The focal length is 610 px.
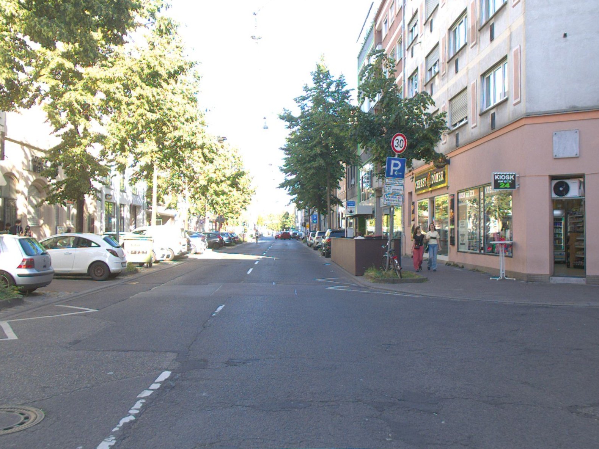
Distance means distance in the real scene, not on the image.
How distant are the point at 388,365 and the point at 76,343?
176 inches

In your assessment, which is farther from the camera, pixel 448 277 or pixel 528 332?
pixel 448 277

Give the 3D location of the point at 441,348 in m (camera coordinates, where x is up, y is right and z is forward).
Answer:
(-1.62, 1.95, 8.41)

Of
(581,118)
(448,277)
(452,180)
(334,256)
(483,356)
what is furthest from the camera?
(334,256)

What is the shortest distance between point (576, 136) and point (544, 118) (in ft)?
3.27

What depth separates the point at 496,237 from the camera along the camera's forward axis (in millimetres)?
20126

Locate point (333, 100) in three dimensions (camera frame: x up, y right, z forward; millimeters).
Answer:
(9063, 2593, 46843)

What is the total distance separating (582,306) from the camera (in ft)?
44.7

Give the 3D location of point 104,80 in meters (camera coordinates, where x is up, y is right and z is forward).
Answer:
(4.58, -6.54, 20.47)

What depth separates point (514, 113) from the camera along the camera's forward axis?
1854 centimetres

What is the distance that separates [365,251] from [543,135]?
7.25 meters

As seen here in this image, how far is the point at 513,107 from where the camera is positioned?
18.6 metres

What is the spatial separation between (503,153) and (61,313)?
45.3 ft

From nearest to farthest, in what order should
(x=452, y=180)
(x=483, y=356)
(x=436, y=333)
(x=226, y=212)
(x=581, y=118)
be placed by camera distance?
(x=483, y=356) < (x=436, y=333) < (x=581, y=118) < (x=452, y=180) < (x=226, y=212)

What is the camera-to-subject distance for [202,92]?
36.1 metres

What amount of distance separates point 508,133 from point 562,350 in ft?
38.5

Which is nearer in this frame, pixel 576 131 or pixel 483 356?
pixel 483 356

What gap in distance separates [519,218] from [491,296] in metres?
3.98

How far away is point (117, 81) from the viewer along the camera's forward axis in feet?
66.3

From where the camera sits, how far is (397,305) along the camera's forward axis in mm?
13505

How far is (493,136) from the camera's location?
66.1 ft

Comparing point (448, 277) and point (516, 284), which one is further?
point (448, 277)

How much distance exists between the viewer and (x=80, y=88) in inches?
834
